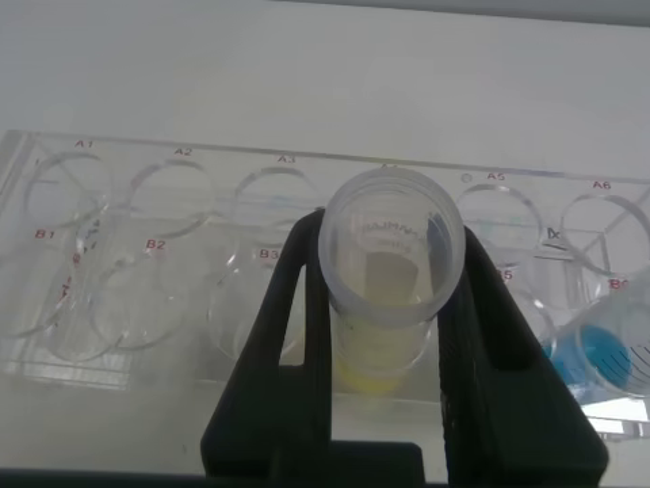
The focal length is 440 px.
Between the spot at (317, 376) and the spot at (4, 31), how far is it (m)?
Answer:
About 0.363 m.
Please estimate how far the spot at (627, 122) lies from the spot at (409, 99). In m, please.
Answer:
About 0.128 m.
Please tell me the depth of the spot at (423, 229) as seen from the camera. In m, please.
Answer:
About 0.106 m.
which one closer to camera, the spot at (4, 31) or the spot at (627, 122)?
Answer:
The spot at (627, 122).
